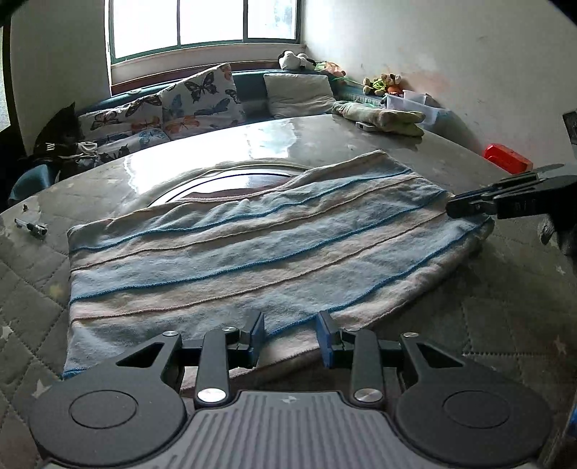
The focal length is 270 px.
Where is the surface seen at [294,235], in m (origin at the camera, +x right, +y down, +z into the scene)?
(0.003, -0.015, 0.232)

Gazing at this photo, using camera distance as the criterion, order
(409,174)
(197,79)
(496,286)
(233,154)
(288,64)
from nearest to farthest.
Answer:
1. (496,286)
2. (409,174)
3. (233,154)
4. (197,79)
5. (288,64)

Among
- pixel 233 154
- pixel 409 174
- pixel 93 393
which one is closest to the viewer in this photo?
pixel 93 393

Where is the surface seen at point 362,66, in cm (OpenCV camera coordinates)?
(63.5, -166.4, 189.7)

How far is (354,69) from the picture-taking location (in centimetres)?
198.6

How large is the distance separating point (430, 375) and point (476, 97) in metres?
1.983

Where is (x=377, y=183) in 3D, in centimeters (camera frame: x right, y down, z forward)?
(9.6, -7.8, 28.1)

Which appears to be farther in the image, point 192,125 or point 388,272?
point 192,125

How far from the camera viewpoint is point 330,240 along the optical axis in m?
0.227

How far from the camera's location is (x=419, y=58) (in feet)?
4.712

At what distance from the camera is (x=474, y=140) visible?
1.391 metres

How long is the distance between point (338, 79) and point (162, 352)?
2.512 metres

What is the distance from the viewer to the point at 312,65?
74.92 inches

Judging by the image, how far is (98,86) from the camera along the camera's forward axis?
3.937 feet

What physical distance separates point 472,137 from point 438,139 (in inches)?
51.42

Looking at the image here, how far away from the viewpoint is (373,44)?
1683 mm

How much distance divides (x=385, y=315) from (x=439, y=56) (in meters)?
2.085

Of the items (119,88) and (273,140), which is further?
(119,88)

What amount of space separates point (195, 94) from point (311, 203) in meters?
1.700

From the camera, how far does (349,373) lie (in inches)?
5.50

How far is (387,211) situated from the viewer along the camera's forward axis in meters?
0.253

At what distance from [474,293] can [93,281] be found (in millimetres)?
305

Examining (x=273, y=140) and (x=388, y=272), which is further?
(x=273, y=140)
